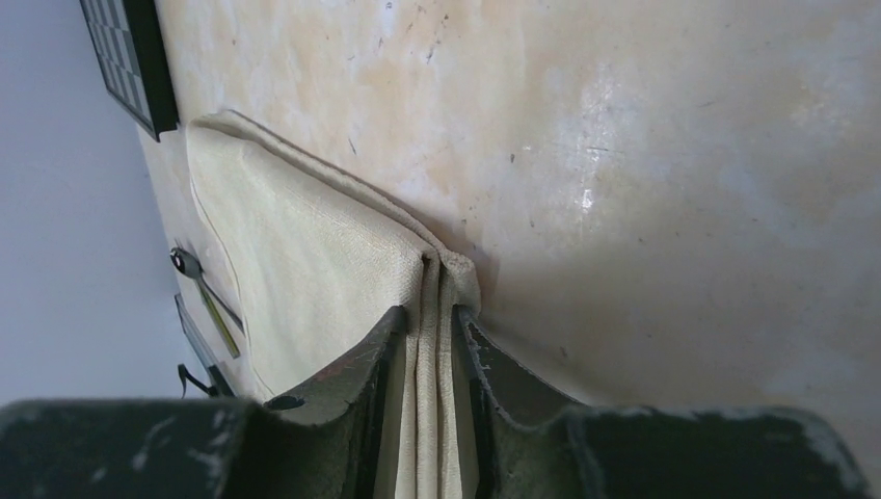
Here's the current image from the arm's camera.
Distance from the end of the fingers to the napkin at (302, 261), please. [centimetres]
11.0 cm

